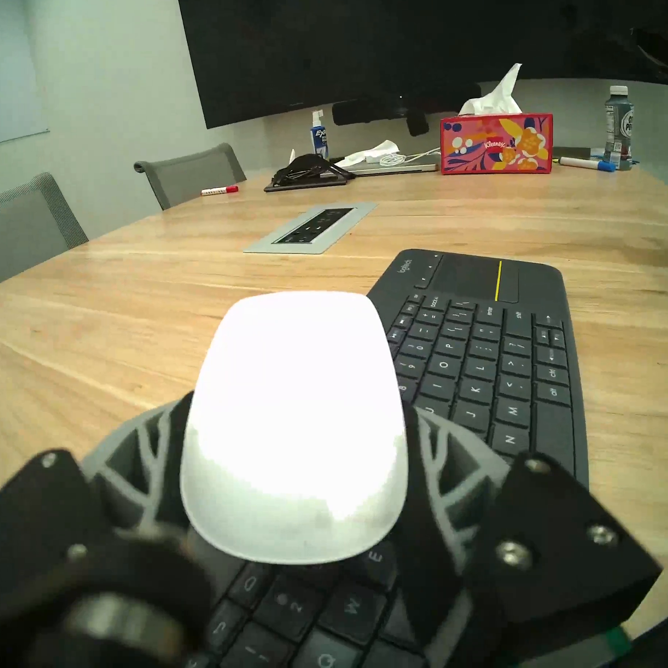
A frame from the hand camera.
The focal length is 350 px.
Q1. Width of the white mouse greater than 3 centimetres?
A1. yes

Q2. what is distance of the white mouse to the camera
In cm, please.
A2. 9.2

Q3. Please estimate the real-world length of the white mouse, taking its longest visible dimension. In cm, please.
A3. 8.9

